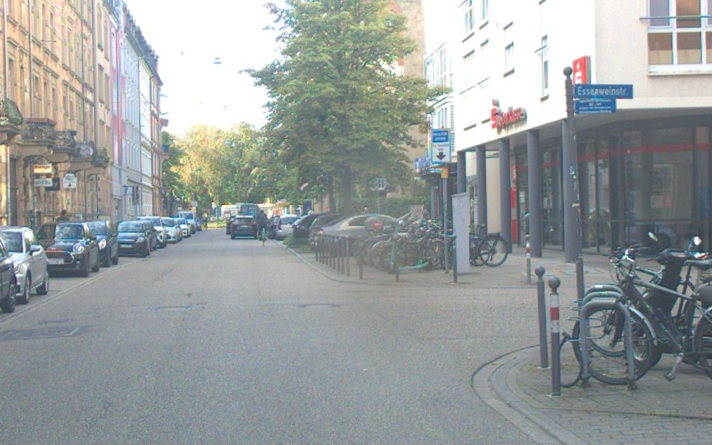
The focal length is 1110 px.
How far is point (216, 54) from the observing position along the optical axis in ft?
167

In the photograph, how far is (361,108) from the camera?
4482cm

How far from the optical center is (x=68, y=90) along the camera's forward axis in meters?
56.8

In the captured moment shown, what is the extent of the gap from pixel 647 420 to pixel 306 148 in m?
40.7

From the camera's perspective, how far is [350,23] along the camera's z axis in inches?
1803

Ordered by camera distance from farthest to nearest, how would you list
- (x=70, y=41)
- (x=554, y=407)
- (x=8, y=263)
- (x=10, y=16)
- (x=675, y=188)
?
(x=70, y=41)
(x=10, y=16)
(x=675, y=188)
(x=8, y=263)
(x=554, y=407)

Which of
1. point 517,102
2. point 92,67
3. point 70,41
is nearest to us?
point 517,102

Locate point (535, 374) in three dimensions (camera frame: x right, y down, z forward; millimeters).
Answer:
(1638, 1332, 10493)

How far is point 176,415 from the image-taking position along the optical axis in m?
8.58

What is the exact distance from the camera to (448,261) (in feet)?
84.0

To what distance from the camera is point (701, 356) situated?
9351 millimetres

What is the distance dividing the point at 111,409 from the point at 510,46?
79.4 feet

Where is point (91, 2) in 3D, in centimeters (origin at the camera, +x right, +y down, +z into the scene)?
(-1633, -1296, 6761)

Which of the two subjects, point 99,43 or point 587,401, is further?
point 99,43

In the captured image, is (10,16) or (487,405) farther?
(10,16)

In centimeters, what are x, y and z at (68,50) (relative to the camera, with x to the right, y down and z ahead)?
(-1503, -858, 5722)

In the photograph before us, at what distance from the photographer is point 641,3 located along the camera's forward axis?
23975mm

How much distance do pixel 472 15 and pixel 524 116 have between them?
298 inches

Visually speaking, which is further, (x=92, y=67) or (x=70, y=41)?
(x=92, y=67)

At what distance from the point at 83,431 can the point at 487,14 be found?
2782 cm

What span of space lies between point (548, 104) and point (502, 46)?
4.92 m

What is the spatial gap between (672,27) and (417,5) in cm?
4485

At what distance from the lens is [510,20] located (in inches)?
1222
